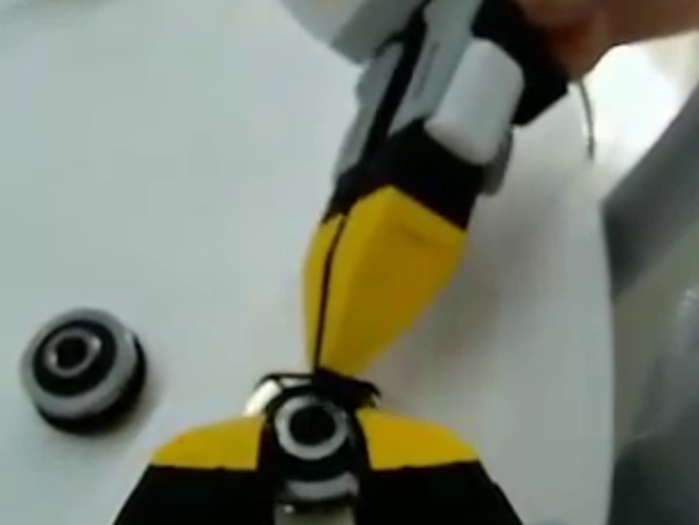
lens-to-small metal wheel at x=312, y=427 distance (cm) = 12.9
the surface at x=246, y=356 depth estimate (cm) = 16.5
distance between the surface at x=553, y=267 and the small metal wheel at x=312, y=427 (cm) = 12.7
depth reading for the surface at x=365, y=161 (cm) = 16.0
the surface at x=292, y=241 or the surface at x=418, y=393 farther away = surface at x=292, y=241
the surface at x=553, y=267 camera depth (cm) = 19.8
